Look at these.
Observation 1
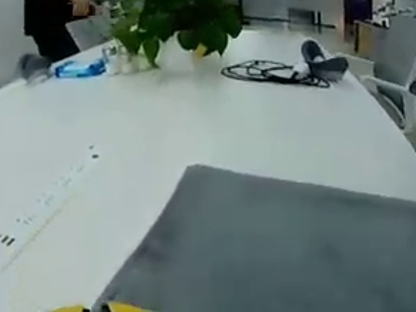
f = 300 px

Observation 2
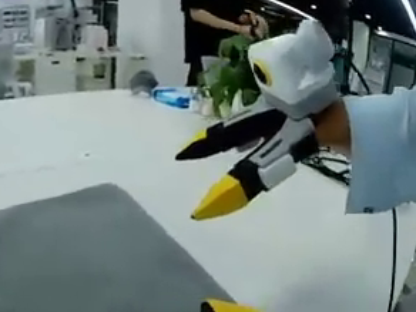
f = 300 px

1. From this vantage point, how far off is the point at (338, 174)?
0.706 m
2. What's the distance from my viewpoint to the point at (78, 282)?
0.274 m
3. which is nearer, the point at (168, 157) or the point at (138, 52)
the point at (168, 157)
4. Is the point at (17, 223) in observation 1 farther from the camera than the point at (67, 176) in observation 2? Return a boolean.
false
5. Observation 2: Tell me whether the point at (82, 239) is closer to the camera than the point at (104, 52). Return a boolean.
true
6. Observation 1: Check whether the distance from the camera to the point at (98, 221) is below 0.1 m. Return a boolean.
false
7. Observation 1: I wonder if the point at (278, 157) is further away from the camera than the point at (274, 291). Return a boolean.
true
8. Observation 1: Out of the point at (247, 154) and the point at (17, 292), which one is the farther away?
the point at (247, 154)
